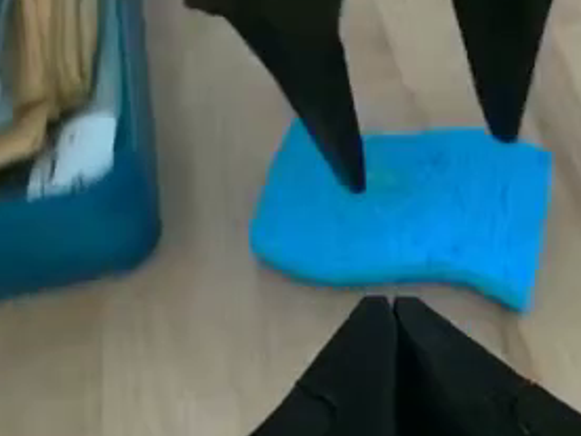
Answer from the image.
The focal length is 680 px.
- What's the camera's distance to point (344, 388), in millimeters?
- 74 mm.
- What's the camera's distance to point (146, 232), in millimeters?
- 257 mm.
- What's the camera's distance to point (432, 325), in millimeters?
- 94 mm.
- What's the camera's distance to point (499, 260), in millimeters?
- 236 mm.
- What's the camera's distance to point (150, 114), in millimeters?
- 305 mm.
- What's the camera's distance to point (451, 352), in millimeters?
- 83 mm.
